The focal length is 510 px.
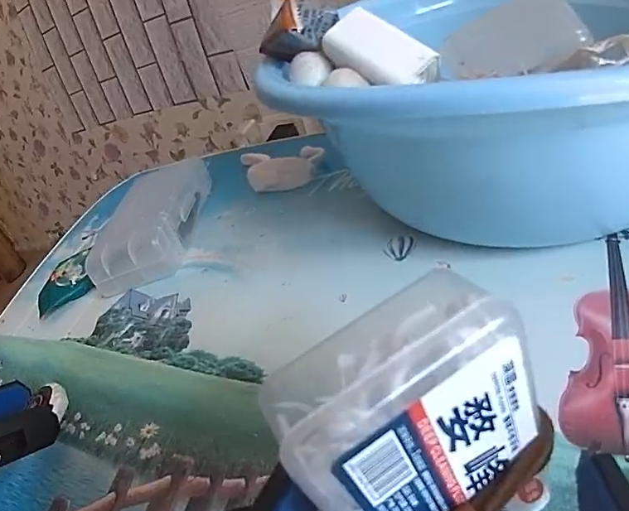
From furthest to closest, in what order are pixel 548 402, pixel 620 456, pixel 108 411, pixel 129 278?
pixel 129 278 > pixel 108 411 > pixel 548 402 > pixel 620 456

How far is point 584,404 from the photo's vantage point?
0.471ft

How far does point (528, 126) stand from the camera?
0.479 ft

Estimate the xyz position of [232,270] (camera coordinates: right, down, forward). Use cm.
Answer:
(-4.6, 0.7, 28.3)

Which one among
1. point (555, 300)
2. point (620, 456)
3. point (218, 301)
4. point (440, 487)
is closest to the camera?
point (440, 487)

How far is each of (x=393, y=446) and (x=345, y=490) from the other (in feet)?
0.037

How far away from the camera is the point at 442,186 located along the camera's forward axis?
0.618 feet

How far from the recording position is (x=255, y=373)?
21.2cm

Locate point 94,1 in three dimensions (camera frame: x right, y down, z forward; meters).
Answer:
(-0.530, -0.576, 0.977)

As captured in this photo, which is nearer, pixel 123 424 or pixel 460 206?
pixel 460 206

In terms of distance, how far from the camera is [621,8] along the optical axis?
0.834 feet

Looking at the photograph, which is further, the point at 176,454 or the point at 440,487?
the point at 176,454

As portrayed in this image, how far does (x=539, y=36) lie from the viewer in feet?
0.575

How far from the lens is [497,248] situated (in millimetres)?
217

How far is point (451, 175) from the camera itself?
0.589ft

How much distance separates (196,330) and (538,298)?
6.47 inches

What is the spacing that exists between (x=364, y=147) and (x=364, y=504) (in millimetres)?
143

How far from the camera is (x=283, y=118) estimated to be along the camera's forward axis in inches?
39.13

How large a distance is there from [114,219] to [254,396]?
0.196 metres

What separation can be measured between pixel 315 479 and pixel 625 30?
12.47 inches

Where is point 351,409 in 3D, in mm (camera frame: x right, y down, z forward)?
(5, 24, 76)

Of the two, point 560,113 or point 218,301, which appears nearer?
point 560,113
